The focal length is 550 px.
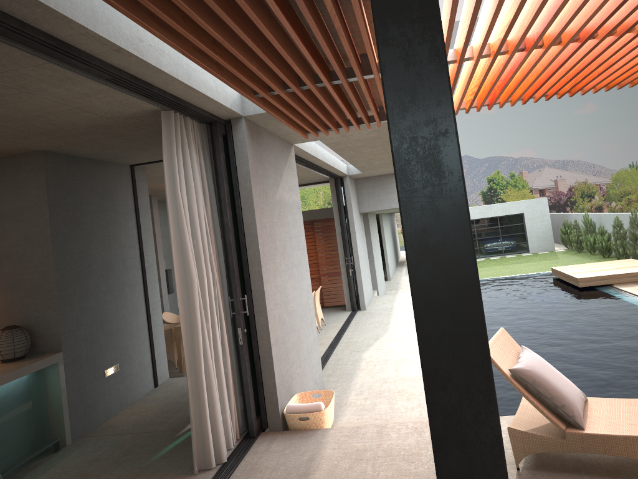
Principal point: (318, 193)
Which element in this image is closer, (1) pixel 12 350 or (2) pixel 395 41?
(2) pixel 395 41

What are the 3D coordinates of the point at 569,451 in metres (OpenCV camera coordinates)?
(1.64, 1.69, 3.61)

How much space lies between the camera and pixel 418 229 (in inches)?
39.6

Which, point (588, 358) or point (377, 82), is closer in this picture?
point (377, 82)

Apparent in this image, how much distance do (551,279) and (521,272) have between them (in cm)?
735

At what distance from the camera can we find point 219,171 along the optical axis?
512 cm

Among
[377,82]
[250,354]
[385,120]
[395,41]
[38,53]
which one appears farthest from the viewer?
[385,120]

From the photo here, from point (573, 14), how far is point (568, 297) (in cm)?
991

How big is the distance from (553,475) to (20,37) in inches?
162

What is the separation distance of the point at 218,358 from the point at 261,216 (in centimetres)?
140

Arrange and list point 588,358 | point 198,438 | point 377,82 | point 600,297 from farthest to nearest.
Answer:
1. point 600,297
2. point 588,358
3. point 198,438
4. point 377,82

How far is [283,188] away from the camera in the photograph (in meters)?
6.50

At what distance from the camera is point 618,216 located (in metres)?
21.8

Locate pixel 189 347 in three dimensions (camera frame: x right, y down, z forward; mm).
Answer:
(-1052, 1251, 4481)

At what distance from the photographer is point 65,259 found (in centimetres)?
576

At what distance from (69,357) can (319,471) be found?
2.97 m

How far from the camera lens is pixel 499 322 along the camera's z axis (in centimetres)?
997

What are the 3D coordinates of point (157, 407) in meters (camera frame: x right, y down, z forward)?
(-1.84, 2.45, 6.30)

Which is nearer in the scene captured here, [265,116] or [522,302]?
[265,116]

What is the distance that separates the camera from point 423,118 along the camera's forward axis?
1013 millimetres

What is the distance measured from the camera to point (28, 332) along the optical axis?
5511 millimetres

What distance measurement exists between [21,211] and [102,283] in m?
1.24

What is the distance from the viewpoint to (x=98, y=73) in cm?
336
